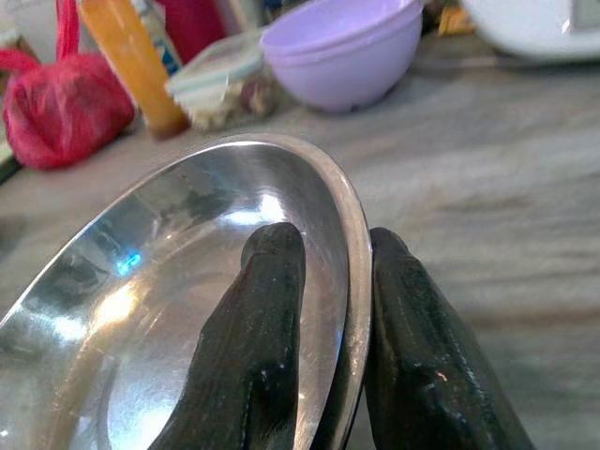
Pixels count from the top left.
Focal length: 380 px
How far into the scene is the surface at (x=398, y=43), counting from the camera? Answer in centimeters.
27.8 cm.
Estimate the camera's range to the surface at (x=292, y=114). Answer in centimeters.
35.5 cm.
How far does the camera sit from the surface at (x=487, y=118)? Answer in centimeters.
25.0 cm.
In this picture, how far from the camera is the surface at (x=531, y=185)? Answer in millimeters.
188 mm.
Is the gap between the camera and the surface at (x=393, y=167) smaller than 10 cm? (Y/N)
N.
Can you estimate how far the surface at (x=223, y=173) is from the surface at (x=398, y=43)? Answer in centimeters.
18.9 cm.
